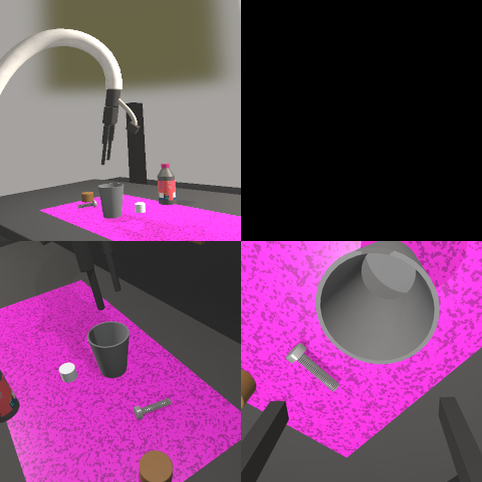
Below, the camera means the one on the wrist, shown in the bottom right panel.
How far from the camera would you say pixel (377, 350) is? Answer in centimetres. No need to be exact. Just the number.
20
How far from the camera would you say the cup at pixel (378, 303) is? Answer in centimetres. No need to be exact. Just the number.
25
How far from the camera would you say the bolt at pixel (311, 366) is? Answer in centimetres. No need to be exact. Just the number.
30
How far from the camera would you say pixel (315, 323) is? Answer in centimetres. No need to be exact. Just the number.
29
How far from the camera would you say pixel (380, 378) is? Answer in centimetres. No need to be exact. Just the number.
31
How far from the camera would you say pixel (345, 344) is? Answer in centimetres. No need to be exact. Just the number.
19
